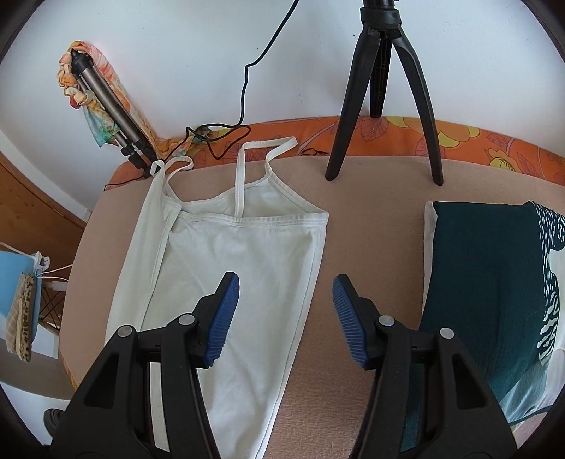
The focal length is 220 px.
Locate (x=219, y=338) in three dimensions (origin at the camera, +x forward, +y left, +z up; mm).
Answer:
(77, 26, -47)

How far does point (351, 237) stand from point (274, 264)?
7.5cm

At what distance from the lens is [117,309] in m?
0.233

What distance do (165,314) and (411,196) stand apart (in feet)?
0.969

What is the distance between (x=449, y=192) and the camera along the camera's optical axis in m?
0.180

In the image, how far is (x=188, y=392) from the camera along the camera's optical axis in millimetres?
42

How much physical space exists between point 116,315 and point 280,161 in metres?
0.325

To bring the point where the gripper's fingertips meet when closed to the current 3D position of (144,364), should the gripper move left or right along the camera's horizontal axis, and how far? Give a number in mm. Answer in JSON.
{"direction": "left", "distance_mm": 55}

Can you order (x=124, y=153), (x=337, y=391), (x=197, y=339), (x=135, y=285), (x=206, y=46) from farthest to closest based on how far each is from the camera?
(x=124, y=153)
(x=135, y=285)
(x=206, y=46)
(x=337, y=391)
(x=197, y=339)

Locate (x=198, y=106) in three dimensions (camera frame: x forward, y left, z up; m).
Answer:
(0.308, 0.142, 0.195)

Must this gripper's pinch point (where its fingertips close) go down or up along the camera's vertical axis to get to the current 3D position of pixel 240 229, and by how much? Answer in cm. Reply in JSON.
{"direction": "up", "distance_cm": 2.9}

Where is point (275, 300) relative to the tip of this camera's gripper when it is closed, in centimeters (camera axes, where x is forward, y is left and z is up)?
(4.9, 0.8, -3.0)

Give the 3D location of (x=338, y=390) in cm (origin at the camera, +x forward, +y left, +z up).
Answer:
(13.3, -4.4, -13.6)

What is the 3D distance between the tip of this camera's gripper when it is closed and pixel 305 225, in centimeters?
7.3

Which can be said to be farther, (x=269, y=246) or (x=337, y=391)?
(x=269, y=246)

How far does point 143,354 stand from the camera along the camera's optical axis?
5.9 cm

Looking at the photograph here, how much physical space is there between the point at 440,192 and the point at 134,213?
0.460m

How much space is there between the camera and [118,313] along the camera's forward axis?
0.230m

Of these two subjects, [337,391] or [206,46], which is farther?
[206,46]

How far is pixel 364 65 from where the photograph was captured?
0.417 feet

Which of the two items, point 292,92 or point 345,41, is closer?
point 345,41

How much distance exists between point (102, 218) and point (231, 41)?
1.557 ft

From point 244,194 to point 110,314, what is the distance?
0.281 metres

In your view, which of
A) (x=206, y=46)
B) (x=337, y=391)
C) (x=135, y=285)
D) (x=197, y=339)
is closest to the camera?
(x=197, y=339)

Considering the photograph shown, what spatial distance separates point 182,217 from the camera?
0.256 m

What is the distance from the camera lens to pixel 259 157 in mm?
284

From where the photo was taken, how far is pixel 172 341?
60mm
